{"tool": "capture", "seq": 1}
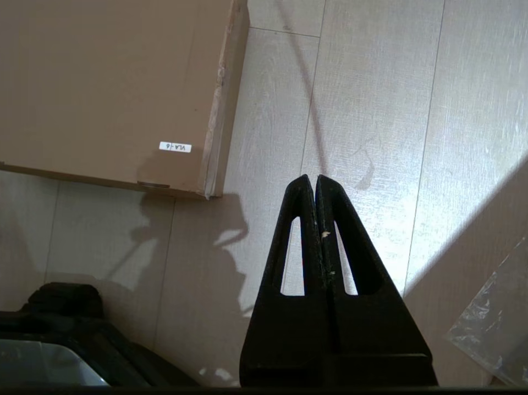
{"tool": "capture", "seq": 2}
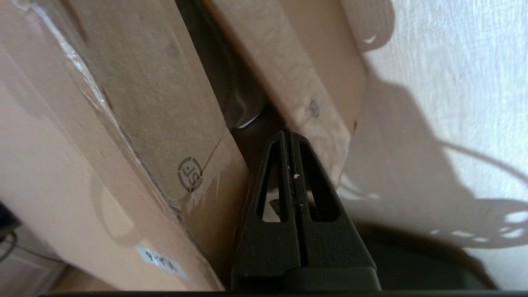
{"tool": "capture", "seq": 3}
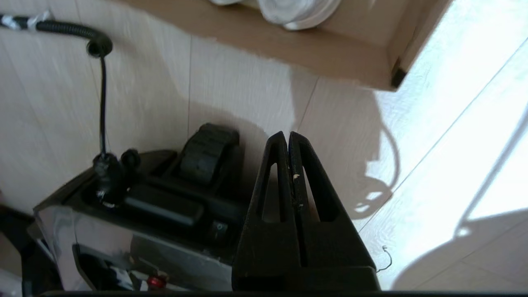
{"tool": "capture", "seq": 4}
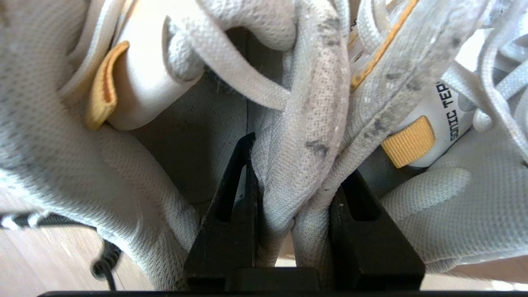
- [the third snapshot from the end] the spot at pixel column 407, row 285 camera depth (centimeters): 36.2
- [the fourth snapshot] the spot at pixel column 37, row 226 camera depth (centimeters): 46.5
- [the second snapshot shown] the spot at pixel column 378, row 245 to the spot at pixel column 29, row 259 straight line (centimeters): 95.3
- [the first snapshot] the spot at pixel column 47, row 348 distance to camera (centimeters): 40.3
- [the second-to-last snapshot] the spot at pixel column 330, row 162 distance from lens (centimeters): 47.8
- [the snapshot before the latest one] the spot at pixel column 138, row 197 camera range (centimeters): 32.0
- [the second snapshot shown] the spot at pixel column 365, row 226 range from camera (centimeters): 47.2
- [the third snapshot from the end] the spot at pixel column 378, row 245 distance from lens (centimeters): 43.2
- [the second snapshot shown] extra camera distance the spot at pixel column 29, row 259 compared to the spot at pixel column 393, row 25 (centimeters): 56.2
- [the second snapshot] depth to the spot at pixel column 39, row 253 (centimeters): 79.3
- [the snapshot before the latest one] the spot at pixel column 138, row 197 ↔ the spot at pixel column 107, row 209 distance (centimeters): 4.2
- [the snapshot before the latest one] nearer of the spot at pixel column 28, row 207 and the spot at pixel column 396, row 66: spot at pixel column 396, row 66
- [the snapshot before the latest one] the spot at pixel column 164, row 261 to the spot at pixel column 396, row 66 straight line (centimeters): 33.6
